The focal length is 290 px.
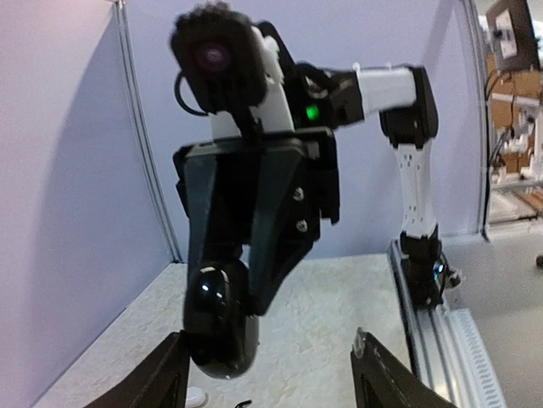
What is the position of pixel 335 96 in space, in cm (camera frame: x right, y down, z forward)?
(6.0, -9.3, 24.5)

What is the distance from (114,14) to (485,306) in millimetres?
1312

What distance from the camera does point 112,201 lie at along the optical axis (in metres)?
0.748

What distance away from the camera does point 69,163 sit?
0.605 metres

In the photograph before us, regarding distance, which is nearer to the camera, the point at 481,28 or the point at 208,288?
the point at 208,288

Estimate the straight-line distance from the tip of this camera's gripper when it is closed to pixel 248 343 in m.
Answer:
0.011

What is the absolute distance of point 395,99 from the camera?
0.365 m

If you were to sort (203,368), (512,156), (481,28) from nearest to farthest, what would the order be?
(203,368) → (481,28) → (512,156)

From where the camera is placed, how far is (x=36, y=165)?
0.510m

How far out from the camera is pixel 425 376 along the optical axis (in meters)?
0.362

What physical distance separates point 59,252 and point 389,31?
0.981 m

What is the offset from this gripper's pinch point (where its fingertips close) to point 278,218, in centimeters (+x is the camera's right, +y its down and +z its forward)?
(0.4, -4.4, 3.5)

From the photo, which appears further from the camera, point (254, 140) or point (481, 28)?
point (481, 28)

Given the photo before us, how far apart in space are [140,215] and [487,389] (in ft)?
3.190

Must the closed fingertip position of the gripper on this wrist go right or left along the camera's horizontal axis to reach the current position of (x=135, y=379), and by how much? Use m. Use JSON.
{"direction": "left", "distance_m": 0.037}

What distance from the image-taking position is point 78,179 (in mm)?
632

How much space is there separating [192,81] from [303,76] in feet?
0.466

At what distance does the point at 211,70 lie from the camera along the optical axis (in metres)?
0.120

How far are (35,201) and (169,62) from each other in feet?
1.843

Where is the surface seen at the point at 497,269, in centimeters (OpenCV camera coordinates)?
(55.9, 17.2, 54.0)

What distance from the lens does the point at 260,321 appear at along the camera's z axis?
1.948 ft

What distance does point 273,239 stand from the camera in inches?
4.83

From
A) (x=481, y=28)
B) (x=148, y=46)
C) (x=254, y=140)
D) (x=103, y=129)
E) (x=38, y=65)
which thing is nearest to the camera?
(x=254, y=140)

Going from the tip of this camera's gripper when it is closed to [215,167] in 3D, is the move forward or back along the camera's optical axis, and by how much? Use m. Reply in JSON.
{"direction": "forward", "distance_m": 0.055}

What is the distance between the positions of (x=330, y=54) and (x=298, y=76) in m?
0.528

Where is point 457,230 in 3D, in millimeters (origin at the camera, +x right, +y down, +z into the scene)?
(563, 93, 735)

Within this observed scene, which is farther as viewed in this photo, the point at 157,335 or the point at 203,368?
the point at 157,335
